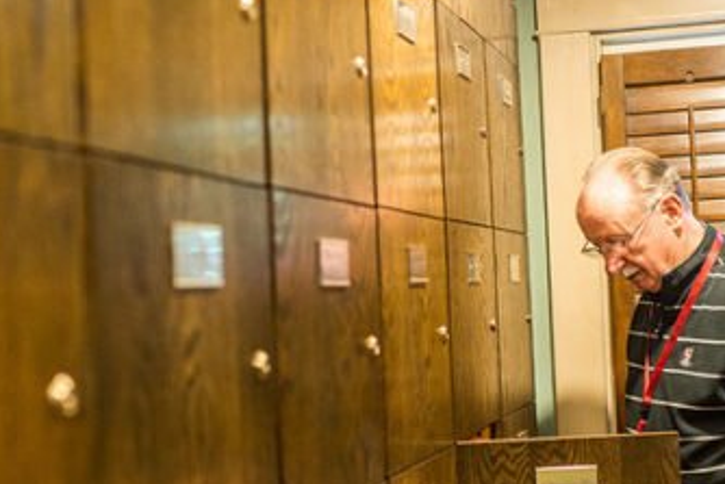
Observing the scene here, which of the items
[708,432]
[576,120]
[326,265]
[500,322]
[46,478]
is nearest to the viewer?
[46,478]

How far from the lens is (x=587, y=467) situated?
2.42 m

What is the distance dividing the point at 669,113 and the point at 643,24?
0.32m

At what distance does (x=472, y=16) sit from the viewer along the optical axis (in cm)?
316

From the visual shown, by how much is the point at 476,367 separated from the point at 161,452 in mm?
1705

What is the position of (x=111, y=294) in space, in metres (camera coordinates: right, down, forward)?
(-0.28, 0.06, 1.24)

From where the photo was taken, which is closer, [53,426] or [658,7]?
[53,426]

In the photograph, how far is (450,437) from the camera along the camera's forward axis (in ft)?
8.57

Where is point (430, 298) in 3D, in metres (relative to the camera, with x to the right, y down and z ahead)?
(0.16, 0.13, 2.56)

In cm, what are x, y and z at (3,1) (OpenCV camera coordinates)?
(-35, -23, 107)

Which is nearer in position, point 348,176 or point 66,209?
point 66,209

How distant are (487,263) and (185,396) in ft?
6.12

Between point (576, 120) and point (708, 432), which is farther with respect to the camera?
point (576, 120)

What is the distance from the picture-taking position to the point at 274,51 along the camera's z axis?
68.9 inches

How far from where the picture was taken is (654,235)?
2.53m

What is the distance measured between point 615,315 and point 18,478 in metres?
2.99

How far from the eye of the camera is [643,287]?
8.56ft

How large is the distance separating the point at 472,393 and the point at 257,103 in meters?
1.41

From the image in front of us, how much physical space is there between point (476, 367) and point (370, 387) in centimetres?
88

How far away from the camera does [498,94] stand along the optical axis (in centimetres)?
345

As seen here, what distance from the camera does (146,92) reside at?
1341mm

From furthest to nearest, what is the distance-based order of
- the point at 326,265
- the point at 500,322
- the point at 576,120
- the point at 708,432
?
the point at 576,120 → the point at 500,322 → the point at 708,432 → the point at 326,265

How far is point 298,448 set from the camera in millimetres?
1758
